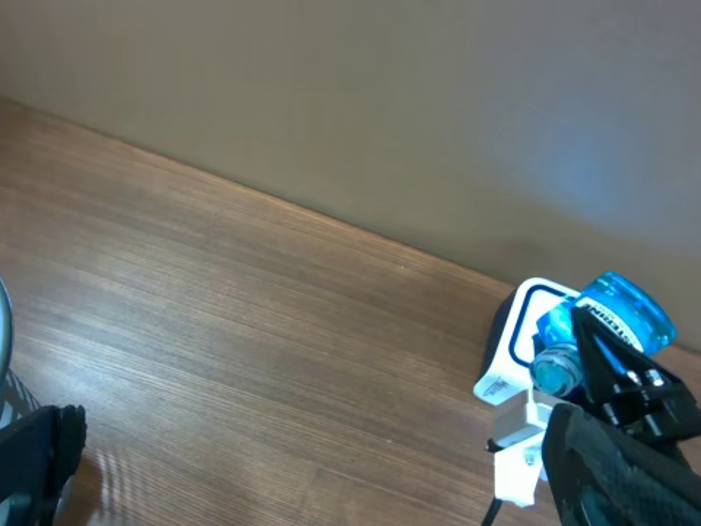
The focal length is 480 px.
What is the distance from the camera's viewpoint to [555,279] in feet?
1.895

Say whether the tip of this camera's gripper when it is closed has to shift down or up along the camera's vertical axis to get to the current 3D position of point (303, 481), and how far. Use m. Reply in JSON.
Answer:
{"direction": "down", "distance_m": 0.169}

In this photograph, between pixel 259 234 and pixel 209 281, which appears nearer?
pixel 209 281

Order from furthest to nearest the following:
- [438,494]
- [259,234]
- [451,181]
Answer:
1. [259,234]
2. [451,181]
3. [438,494]

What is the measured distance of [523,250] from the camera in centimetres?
55.7

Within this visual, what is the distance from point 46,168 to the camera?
1.870 feet

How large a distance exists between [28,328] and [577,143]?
0.561 meters

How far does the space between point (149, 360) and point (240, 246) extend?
16.8 cm

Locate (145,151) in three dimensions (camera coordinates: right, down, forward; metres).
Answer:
(-0.276, -0.150, 0.612)

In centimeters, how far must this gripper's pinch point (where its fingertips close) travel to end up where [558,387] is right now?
32.8

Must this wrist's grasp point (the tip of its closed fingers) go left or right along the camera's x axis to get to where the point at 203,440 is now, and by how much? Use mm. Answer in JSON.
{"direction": "left", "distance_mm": 131}

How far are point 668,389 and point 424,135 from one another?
289 mm

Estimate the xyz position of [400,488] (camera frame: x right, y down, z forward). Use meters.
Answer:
(0.047, 0.213, 0.451)

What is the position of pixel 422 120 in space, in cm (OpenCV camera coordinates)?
(6.8, -13.7, 46.2)

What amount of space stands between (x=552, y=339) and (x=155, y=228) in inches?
17.26

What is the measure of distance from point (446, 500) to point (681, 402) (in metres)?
0.227

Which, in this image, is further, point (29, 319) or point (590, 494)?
point (29, 319)

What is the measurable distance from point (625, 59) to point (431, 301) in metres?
0.300

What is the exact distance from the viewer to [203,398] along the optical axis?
459 mm

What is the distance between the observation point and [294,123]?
50.9 cm

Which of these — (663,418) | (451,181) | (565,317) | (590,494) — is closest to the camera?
(590,494)

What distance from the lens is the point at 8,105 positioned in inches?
24.17

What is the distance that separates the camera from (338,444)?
461 millimetres

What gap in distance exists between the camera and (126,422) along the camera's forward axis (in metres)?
0.433

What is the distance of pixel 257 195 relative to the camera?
605 mm

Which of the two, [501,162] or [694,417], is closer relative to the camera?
[694,417]

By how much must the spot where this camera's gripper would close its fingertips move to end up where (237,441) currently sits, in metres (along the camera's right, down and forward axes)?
(-0.099, 0.137, 0.349)
